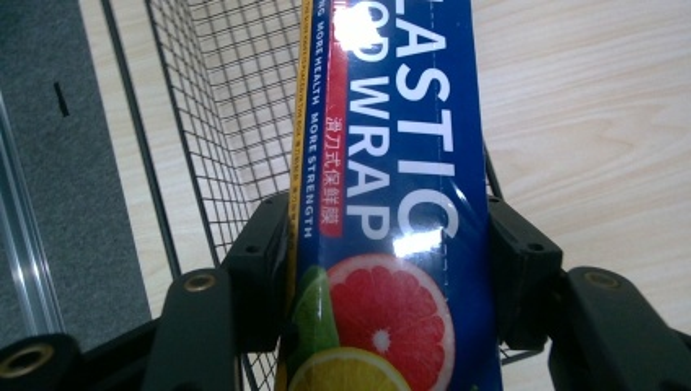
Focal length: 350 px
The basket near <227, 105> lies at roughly 10.2 inches from the camera.
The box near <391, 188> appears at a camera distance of 3.1 inches.
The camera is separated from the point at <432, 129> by 3.3 inches.
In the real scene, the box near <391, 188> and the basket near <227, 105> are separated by 8.4 inches, point to point.
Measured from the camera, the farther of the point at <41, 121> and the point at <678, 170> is the point at <41, 121>.
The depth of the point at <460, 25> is 3.6 inches.
